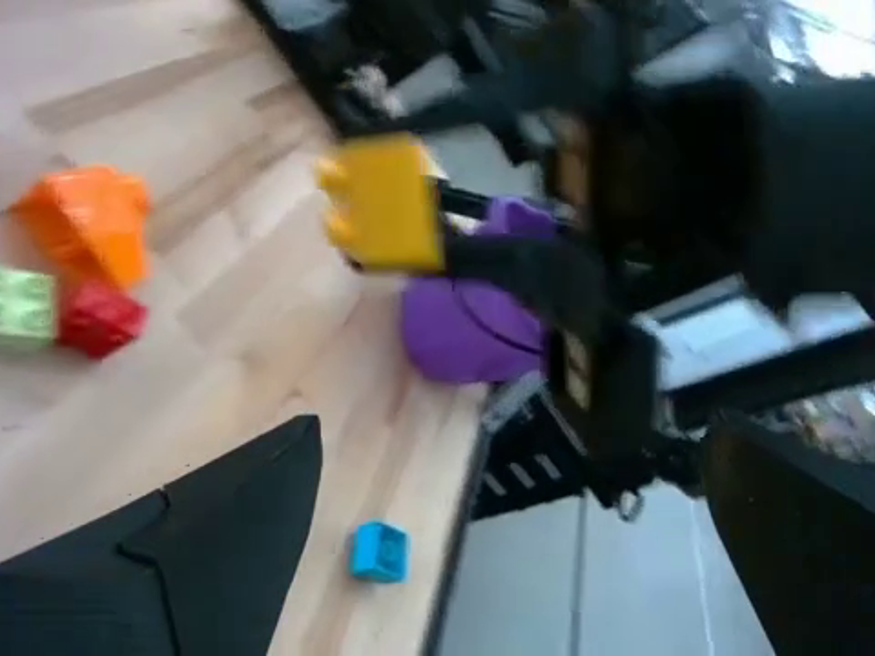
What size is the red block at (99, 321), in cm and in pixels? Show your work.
Real size: about 3.5 cm
Edge pixels: (85, 352), (115, 288)
Size in pixels = sqrt((115 - 85)^2 + (352 - 288)^2) = 71 px
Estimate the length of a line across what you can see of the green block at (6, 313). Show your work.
Real size: about 3.5 cm
Edge pixels: (2, 348), (12, 268)
Size in pixels = sqrt((12 - 2)^2 + (348 - 268)^2) = 81 px
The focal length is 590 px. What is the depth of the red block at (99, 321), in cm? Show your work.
Distance from the camera = focal length * real size / size in pixels = 590 * 3.5 / 71 = 29.1 cm
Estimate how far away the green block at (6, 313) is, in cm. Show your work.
Distance from the camera = focal length * real size / size in pixels = 590 * 3.5 / 81 = 25.5 cm
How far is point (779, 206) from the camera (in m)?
0.17
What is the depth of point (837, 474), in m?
0.08
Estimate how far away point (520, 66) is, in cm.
16.9
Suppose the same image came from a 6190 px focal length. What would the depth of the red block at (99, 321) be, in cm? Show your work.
Distance from the camera = focal length * real size / size in pixels = 6190 * 3.5 / 71 = 305.1 cm
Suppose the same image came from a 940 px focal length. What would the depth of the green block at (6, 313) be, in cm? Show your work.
Distance from the camera = focal length * real size / size in pixels = 940 * 3.5 / 81 = 40.6 cm
